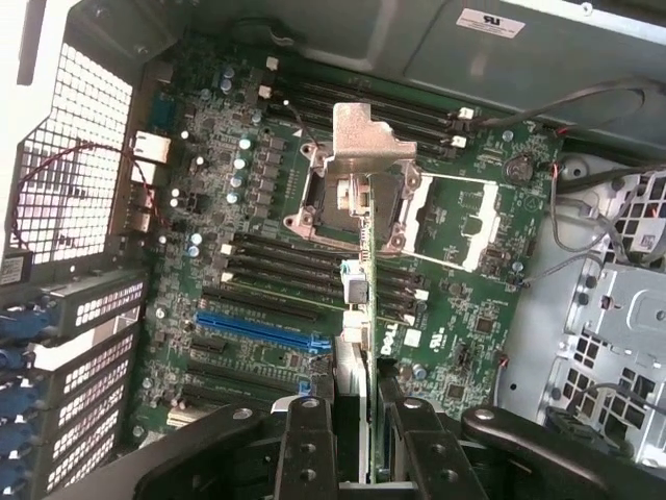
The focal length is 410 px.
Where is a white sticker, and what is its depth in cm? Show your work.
Location: (482, 21)
Edge pixels: (460, 15), (518, 31)
Size in the image = √((518 - 460)² + (31 - 15)²) = 60 px
True size ≈ 3.0 cm
Distance from the camera = focal length × true size / size in the image = 410 × 3.0 / 60 = 20.5 cm
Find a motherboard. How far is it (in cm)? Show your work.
Location: (257, 236)
Edge pixels: (146, 235), (515, 304)
Size in the image = √((515 - 146)² + (304 - 235)²) = 375 px
True size ≈ 29.2 cm
Distance from the camera = focal length × true size / size in the image = 410 × 29.2 / 375 = 31.9 cm
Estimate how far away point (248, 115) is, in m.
0.30
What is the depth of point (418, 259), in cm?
31.8
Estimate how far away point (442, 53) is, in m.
0.24
